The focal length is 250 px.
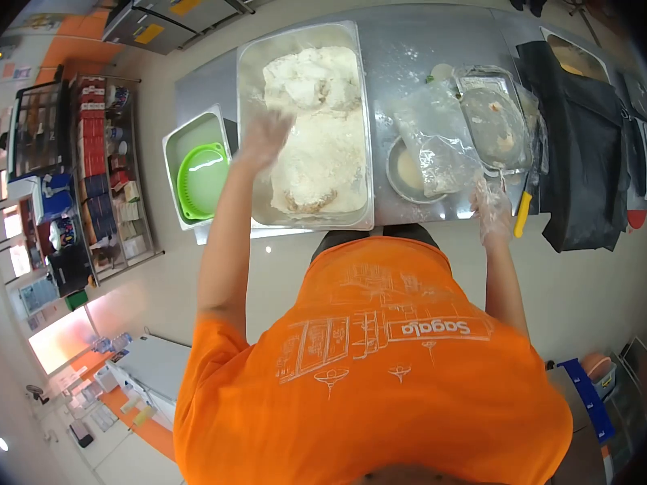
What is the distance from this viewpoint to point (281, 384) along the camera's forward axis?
207 millimetres

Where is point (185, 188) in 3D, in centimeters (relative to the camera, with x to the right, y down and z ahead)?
(-45.3, -18.2, 71.1)

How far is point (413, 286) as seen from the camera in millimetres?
330

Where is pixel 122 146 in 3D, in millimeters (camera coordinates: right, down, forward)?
(-1941, -957, 1680)

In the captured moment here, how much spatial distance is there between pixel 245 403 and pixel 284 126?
42.7 centimetres

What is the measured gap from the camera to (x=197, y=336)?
13.05 inches

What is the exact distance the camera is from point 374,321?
0.855 feet

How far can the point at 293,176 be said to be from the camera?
2.082ft

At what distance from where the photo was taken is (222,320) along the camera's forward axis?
0.348 m

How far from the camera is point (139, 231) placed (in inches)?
77.90

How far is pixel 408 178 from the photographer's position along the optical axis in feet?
2.017

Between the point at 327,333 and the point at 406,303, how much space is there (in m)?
0.102

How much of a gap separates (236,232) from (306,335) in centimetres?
22.0

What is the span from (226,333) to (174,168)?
61.7 centimetres

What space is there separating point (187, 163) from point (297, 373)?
71.0cm

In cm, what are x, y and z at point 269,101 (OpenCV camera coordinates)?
(-15.4, -41.9, 63.4)

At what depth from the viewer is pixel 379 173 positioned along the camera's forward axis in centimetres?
66.5
